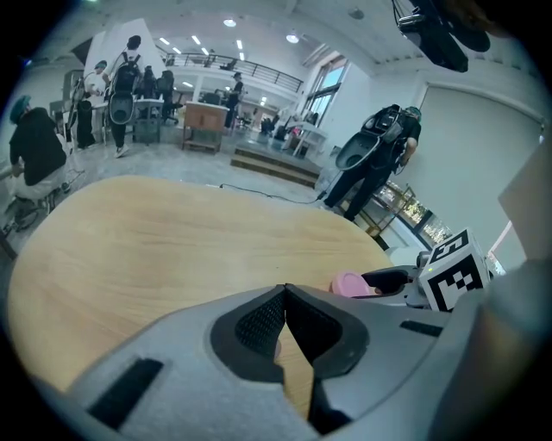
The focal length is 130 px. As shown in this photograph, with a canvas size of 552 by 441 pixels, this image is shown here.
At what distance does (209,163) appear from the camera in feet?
5.027

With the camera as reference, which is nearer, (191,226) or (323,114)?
(191,226)

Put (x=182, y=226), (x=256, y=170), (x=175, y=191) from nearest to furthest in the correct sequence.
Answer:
(x=182, y=226) → (x=175, y=191) → (x=256, y=170)

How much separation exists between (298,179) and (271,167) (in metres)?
0.485

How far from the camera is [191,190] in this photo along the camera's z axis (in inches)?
11.04

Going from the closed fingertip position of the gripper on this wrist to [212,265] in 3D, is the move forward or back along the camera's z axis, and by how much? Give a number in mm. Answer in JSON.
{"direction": "forward", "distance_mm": 64}

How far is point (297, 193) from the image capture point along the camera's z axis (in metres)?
1.756

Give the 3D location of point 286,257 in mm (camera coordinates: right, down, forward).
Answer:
(10, 70, 236)

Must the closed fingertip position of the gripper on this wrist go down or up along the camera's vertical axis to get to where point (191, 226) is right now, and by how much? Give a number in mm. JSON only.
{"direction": "up", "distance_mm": 43}

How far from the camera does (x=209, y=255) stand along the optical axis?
0.601 feet

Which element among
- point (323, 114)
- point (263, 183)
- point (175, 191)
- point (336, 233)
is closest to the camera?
point (175, 191)

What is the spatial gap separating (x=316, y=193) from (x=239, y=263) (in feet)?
6.639

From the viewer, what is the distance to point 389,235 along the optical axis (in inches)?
56.94

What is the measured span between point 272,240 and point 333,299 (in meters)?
0.187

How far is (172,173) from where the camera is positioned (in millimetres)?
1070

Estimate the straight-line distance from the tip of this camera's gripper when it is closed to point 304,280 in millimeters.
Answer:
117

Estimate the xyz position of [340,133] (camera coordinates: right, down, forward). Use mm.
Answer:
(1262, -1883, 2361)

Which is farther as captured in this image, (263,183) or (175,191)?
(263,183)

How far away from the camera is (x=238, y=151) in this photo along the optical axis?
6.203 feet

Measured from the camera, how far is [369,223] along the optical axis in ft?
4.789

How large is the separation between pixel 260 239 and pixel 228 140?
2.451m

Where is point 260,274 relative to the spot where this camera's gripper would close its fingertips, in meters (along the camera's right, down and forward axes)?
(-0.041, 0.031, 0.083)

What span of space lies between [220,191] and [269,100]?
5910 millimetres

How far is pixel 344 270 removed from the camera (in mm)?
264

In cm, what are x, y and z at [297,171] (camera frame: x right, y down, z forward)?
(28.1, -87.2, 224.8)

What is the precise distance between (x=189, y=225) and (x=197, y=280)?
4.23 inches

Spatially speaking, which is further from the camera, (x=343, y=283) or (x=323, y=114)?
(x=323, y=114)
